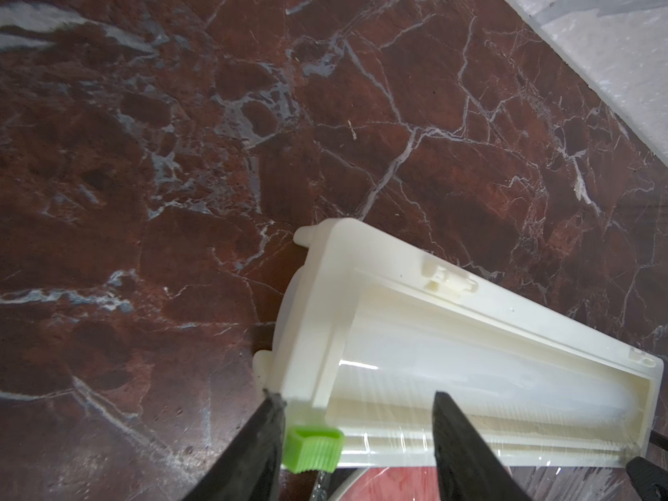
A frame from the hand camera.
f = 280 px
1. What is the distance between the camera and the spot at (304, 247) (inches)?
I'd estimate 7.2 in.
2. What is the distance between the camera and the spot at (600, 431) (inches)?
I'd estimate 8.6 in.
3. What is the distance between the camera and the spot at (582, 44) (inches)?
I'd estimate 11.0 in.
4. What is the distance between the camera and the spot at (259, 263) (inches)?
I'd estimate 6.8 in.
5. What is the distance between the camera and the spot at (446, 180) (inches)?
I'd estimate 8.7 in.
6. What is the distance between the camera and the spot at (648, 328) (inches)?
I'd estimate 14.9 in.
